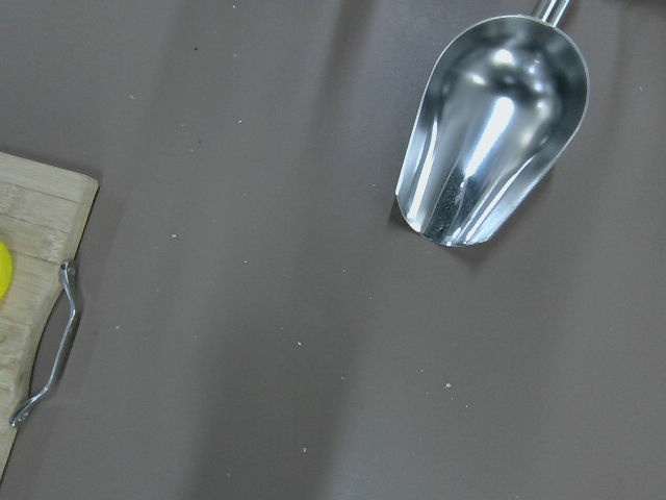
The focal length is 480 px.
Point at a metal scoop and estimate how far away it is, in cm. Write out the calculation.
Position in the image: (505, 99)
Edges: (428, 84), (561, 151)
Apparent span = √((561 - 428)² + (151 - 84)²) = 149 px
True span ≈ 9.3 cm
Depth = focal length · true span / apparent span = 480 · 9.3 / 149 = 30.0 cm
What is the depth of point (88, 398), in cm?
33.3
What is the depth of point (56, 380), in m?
0.334
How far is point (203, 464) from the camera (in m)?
0.322
